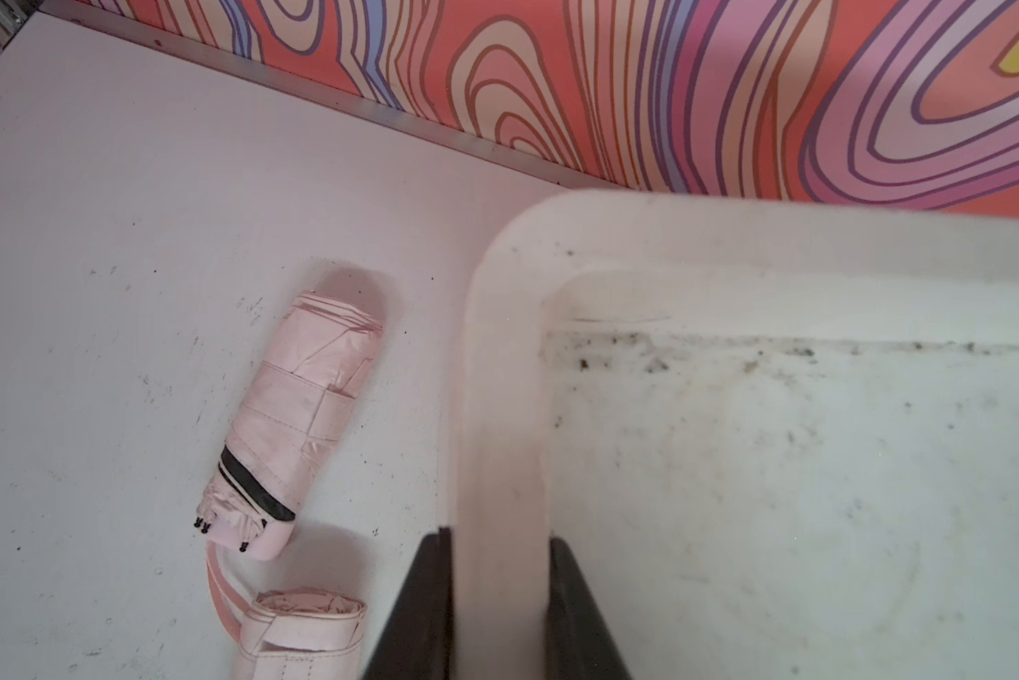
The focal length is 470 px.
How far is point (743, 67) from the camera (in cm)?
32.2
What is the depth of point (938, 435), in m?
0.128
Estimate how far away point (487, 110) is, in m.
0.414
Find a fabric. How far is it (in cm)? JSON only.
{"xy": [295, 410], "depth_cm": 29.4}
